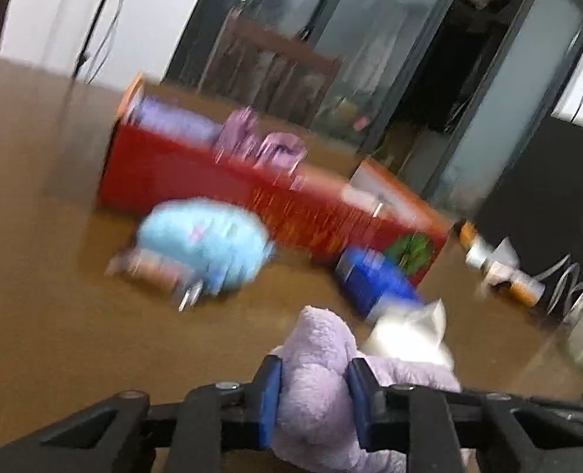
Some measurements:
the spot at (40, 135) depth from viewpoint = 37.6 cm.
range offset the spot at (45, 42) behind the spot at (90, 249) = 132.1 cm.
more distant: the spot at (330, 64) or the spot at (367, 123) = The spot at (367, 123).
the spot at (23, 462) range from camera = 5.7 cm.
camera-to-spot at (239, 456) distance = 17.4 cm.
